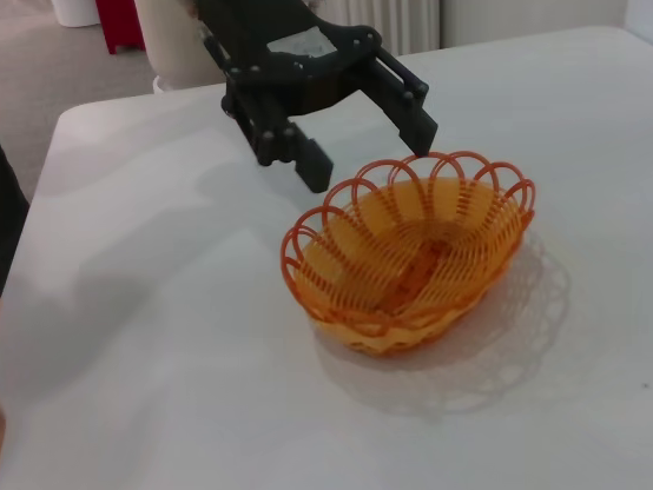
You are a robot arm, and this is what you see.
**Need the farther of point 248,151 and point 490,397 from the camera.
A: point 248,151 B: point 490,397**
A

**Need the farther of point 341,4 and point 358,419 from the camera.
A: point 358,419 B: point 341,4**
B

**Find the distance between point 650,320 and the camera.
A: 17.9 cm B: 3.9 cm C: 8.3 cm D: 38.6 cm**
D

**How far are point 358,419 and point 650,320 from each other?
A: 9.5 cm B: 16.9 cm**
B

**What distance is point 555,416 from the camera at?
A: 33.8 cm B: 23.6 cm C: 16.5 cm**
A

